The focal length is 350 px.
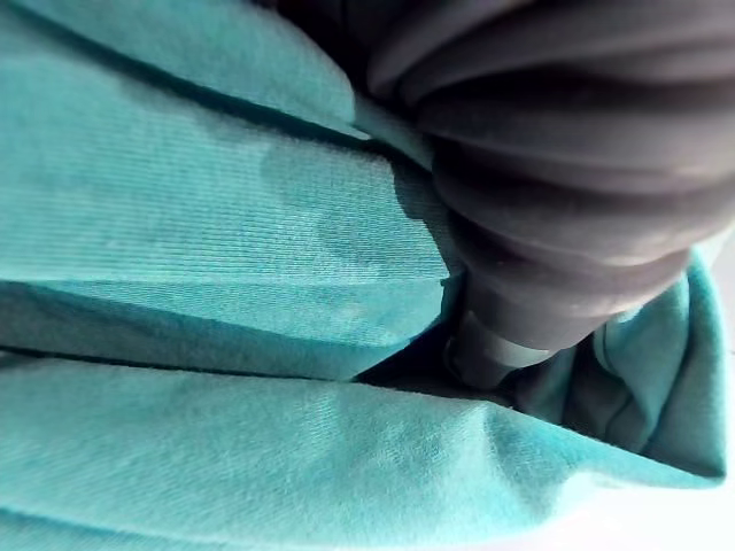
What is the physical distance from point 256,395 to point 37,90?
56mm

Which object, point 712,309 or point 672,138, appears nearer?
point 672,138

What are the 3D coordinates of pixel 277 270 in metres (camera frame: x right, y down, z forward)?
(-0.017, -0.003, 0.060)

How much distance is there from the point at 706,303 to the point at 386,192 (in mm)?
79

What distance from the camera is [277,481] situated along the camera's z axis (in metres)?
0.058

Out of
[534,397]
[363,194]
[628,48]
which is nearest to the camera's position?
[628,48]

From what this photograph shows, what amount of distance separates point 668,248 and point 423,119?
1.55 inches

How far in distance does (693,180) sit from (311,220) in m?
0.053

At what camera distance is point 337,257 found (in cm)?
6.3

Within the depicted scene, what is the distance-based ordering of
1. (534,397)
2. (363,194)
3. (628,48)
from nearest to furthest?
(628,48)
(363,194)
(534,397)

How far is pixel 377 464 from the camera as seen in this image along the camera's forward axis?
6.3cm

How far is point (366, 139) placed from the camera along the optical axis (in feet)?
0.200

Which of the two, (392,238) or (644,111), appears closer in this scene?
(644,111)

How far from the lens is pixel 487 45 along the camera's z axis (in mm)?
42

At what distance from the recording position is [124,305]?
0.202 ft

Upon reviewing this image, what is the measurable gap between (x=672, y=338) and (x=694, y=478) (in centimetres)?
3.1

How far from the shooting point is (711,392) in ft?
0.252

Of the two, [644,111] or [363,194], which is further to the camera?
[363,194]

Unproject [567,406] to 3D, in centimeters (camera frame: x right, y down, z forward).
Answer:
(5.4, 3.4, 9.9)

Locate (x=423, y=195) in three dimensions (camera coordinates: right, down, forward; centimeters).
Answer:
(0.9, -1.7, 6.5)

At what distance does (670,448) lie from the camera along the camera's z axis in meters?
0.083

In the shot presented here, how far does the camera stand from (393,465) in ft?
0.209

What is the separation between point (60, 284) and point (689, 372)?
12.9cm
